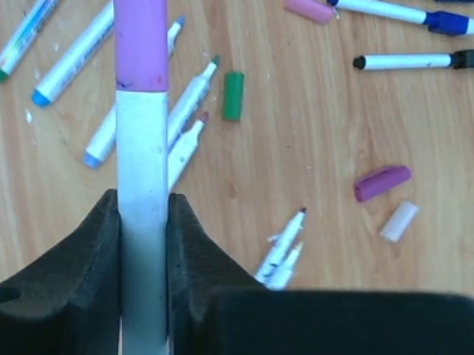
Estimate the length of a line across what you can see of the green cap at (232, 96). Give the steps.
Actual size: about 3.1 cm
Edges: (231, 120), (234, 72)
Apparent size = sqrt((234 - 231)^2 + (120 - 72)^2) = 48 px
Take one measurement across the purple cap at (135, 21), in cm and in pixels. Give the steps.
Actual size: about 1.2 cm
Edges: (115, 22), (166, 21)
Apparent size = sqrt((166 - 115)^2 + (22 - 21)^2) = 51 px
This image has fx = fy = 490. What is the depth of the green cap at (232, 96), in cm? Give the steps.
Distance from the camera = focal length * actual size / apparent size = 490 * 3.1 / 48 = 31.6 cm
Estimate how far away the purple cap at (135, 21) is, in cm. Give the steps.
Distance from the camera = focal length * actual size / apparent size = 490 * 1.2 / 51 = 11.5 cm
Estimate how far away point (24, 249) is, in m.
0.306
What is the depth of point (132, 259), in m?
0.118
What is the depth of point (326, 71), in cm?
33.9
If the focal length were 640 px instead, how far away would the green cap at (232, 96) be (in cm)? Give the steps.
Distance from the camera = focal length * actual size / apparent size = 640 * 3.1 / 48 = 41.3 cm
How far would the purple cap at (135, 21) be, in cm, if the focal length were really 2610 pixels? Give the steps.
Distance from the camera = focal length * actual size / apparent size = 2610 * 1.2 / 51 = 61.4 cm
